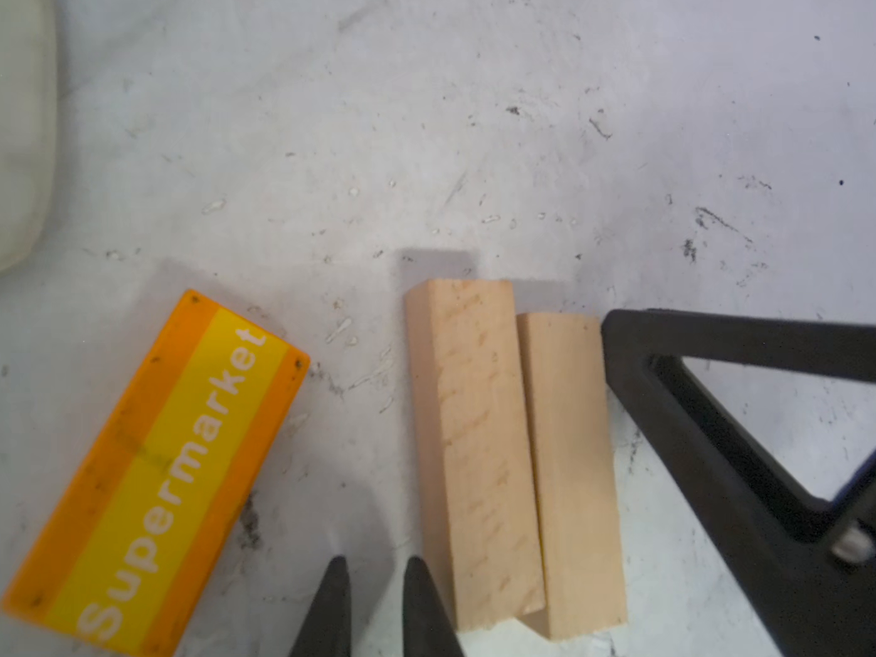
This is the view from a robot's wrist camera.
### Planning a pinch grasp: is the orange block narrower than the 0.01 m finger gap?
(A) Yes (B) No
(B)

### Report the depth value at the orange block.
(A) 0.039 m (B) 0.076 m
(B)

